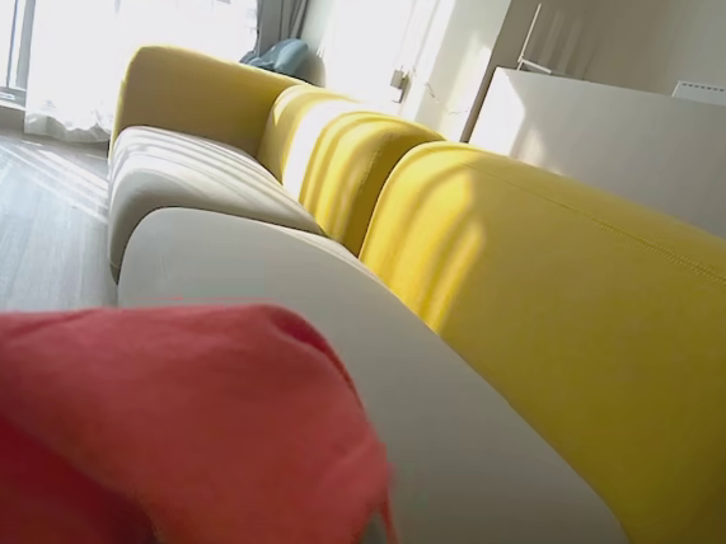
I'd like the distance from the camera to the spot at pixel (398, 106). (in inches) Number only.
94.3
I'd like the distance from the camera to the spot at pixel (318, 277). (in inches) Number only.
50.3
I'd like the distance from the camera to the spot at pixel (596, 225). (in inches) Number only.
42.7
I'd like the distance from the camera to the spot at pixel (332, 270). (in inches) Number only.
53.7
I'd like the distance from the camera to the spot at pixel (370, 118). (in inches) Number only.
74.6
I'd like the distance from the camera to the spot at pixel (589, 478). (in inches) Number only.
36.4
